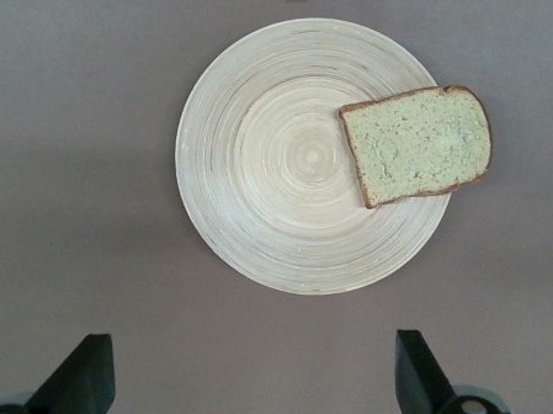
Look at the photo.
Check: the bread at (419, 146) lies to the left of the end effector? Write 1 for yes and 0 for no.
0
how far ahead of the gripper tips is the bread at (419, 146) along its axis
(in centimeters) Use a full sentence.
In the gripper's forward direction, the gap from the tips to the bread at (419, 146) measures 33.3 centimeters.
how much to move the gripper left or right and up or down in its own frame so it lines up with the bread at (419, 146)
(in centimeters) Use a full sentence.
Aligning the claw with the bread at (419, 146) in the tool frame takes 14.6 centimeters to the right and 4.8 centimeters up.
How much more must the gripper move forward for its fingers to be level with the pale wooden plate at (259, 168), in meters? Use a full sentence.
Along the gripper's pointing direction, the pale wooden plate at (259, 168) lies ahead of the fingertips by 0.383 meters.
